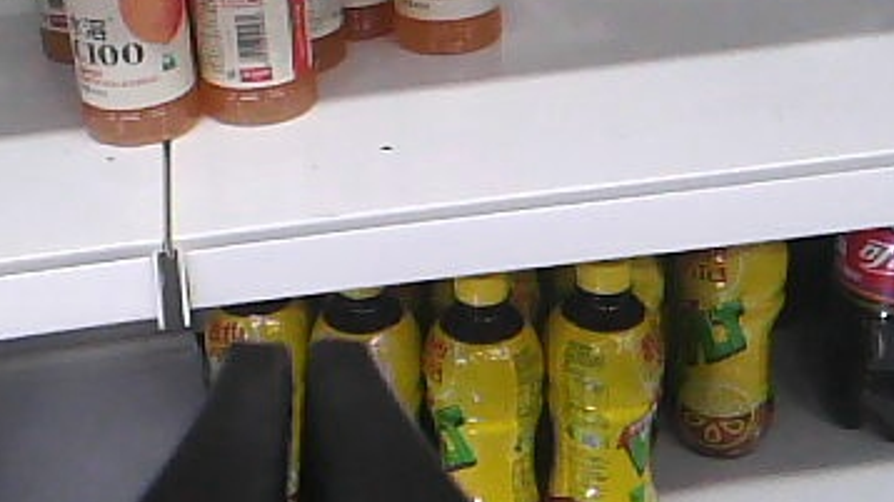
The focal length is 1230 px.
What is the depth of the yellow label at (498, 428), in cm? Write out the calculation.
Actual size ≈ 5.7 cm
Endpoints: (435, 428), (535, 428)
Apparent size = 535 - 435 = 100 px
Distance = focal length * actual size / apparent size = 1230 * 5.7 / 100 = 70.1 cm
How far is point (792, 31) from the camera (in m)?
0.718
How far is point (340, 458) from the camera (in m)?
0.092
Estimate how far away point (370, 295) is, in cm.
71.2
